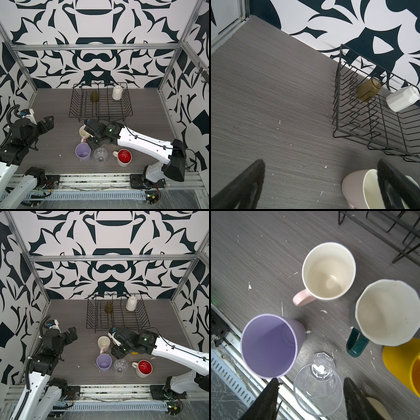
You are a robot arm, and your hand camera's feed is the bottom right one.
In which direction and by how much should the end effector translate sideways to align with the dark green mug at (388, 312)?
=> Right: 14.0 cm.
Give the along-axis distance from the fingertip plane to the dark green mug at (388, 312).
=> ~12.5 cm.
